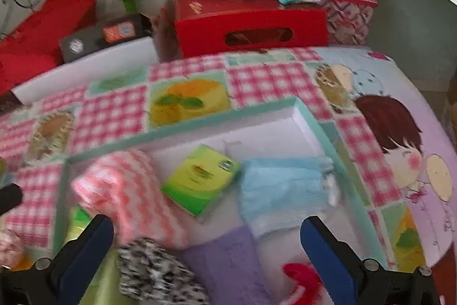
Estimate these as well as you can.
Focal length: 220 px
To hold on to the pink-and-white fuzzy sock at 128,184 for as long as possible while panning, which way should the camera go, left or right? Answer in JSON.
Answer:
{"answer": "left"}
A curtain drawn sideways across the camera's view hides the black-and-white scrunchie at 164,287 sooner than the purple packet at 237,287. Was it drawn from the right or left? Answer in JSON.
Answer:
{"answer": "left"}
For a narrow frame that holds only half the photo, left or right, which half should go in so the pink-and-white fuzzy sock at 128,184 is included? Answer in JSON.
Answer:
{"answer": "left"}
If the picture loses rows of pixels from its bottom, does the purple packet at 237,287 outlast the green tissue pack at 201,178? Answer in JSON.
Answer:
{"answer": "no"}
If you read the photo like a line of Hebrew text, does the shallow teal-rimmed tray at 310,127 come before or after the middle? Answer in JSON.
Answer:
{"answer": "before"}
